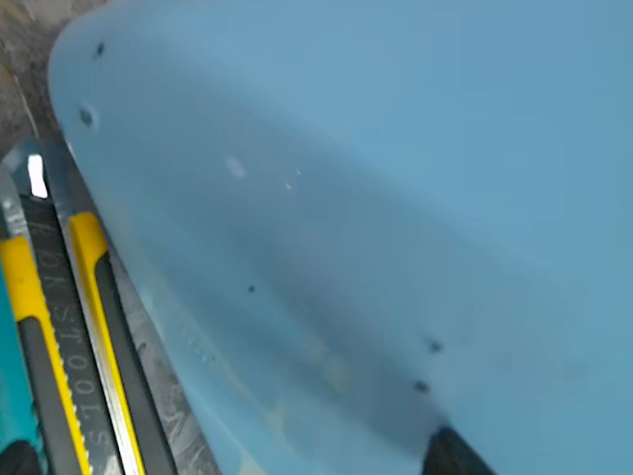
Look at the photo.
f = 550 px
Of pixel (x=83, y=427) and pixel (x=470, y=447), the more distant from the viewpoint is pixel (x=83, y=427).
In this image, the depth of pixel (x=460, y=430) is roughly 4.0 inches.
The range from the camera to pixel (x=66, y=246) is 5.8 inches.
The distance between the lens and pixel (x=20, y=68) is 5.5 inches.
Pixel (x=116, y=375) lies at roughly 6.3 inches from the camera.
